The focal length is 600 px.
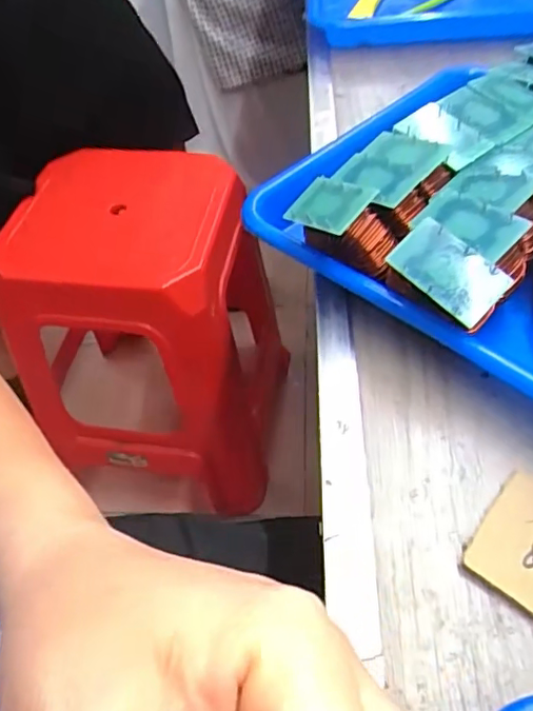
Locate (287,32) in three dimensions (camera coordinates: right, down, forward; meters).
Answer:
(0.043, -0.678, 1.263)

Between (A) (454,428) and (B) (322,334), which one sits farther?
(B) (322,334)

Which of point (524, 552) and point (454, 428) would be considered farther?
point (454, 428)

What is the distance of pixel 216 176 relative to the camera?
86.5 centimetres

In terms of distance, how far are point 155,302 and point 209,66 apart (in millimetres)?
721

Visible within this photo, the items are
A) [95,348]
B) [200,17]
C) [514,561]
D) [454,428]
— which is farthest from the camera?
[95,348]

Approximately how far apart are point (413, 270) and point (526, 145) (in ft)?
0.388

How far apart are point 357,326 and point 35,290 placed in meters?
0.537

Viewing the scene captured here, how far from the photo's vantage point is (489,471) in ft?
0.864

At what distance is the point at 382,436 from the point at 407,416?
0.016m

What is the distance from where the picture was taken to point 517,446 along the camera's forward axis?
26.9cm

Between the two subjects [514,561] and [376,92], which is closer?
[514,561]

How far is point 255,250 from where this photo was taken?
3.395 feet

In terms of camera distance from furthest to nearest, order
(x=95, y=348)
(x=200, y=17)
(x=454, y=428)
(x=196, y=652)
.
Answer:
(x=95, y=348) > (x=200, y=17) > (x=454, y=428) > (x=196, y=652)

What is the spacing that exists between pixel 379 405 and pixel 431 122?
16.7 centimetres

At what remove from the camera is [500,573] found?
230 mm

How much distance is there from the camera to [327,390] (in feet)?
0.965

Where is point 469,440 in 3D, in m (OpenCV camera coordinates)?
(0.094, 0.039, 0.276)

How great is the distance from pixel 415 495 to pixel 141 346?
1087 mm

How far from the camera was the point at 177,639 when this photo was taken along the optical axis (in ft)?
0.386

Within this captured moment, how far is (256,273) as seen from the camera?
3.559 feet

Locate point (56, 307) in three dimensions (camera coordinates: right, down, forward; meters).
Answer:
(-0.263, -0.061, 0.752)

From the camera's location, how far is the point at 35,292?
74.4 centimetres
